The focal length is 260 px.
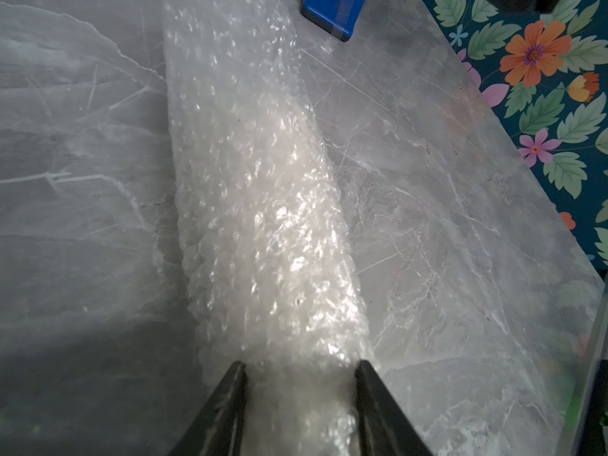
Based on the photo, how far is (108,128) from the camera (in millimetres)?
141

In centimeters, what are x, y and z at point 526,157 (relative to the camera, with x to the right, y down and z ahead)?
(40.9, -12.2, 46.4)

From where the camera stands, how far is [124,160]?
0.457 feet

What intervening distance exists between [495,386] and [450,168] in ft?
0.68

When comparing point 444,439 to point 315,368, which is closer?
point 315,368

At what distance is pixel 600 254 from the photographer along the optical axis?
16.66 inches

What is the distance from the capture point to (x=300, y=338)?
0.09 meters

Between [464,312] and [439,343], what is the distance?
0.05 metres

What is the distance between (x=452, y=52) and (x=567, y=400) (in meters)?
0.47

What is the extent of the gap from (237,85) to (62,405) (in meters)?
0.14

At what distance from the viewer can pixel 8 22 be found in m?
0.14

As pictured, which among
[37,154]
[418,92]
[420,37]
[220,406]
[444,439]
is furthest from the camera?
[420,37]

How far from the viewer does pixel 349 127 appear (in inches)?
9.35

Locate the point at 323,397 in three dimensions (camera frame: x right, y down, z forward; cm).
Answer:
(0.6, 5.3, 8.5)

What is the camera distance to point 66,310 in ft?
0.36

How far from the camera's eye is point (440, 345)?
0.640 ft

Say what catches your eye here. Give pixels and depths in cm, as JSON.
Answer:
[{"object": "bubble wrap", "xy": [263, 197], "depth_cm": 10.3}]

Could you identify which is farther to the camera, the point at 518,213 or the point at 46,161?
the point at 518,213
